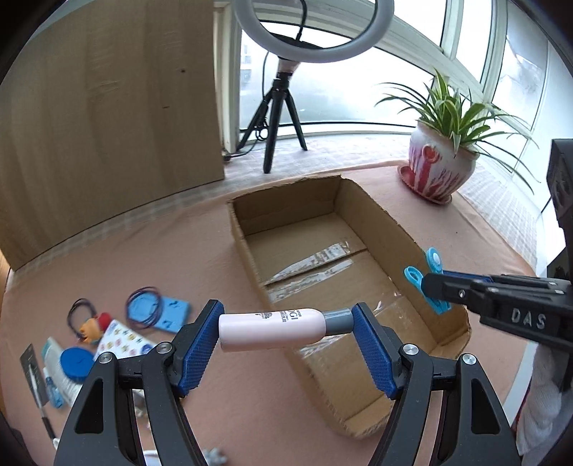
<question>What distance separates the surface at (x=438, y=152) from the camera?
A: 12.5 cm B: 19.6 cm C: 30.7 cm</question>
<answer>C: 30.7 cm</answer>
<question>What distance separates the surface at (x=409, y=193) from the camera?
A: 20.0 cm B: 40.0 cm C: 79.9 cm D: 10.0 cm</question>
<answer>B: 40.0 cm</answer>
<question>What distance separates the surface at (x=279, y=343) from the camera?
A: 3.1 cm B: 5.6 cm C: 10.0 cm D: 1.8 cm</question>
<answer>C: 10.0 cm</answer>
